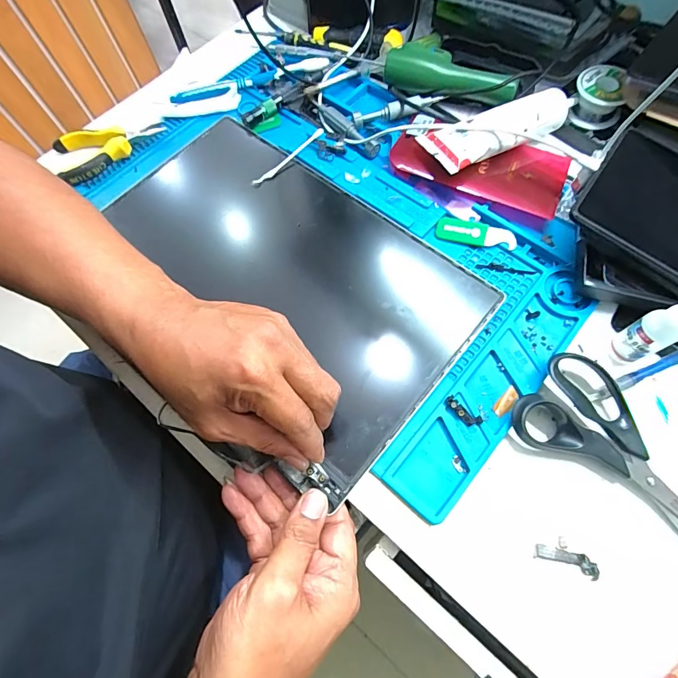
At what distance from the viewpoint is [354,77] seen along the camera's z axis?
1.439 ft

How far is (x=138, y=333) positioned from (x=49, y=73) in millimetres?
1695

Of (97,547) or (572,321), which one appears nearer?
(97,547)

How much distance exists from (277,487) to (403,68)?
0.426 meters

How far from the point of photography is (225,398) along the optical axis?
0.224m

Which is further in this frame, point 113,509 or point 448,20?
point 448,20

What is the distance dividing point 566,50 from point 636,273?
10.09 inches

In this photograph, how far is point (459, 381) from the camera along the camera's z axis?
0.308 metres

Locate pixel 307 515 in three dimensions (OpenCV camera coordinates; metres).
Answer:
(-0.021, 0.118, 0.262)

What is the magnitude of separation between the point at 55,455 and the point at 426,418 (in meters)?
0.244

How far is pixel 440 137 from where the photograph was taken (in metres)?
0.360

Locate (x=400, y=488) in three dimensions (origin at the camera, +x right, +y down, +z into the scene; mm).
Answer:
(44, 108, 281)

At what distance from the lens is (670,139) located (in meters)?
0.335

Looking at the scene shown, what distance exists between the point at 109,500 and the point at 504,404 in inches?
11.16

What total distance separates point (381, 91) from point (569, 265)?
0.926ft

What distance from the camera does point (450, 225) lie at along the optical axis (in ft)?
1.190

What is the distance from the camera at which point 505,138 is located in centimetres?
35.5

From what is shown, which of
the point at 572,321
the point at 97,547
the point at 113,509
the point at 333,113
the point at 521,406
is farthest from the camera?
the point at 333,113

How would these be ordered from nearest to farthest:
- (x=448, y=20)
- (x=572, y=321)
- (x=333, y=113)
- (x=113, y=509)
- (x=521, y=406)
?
(x=113, y=509), (x=521, y=406), (x=572, y=321), (x=333, y=113), (x=448, y=20)

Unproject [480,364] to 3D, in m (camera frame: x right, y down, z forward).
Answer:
(0.114, 0.020, 0.314)

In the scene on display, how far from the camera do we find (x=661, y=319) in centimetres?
26.6

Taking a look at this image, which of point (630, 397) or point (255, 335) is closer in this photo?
point (255, 335)

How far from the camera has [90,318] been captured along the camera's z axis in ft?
0.832
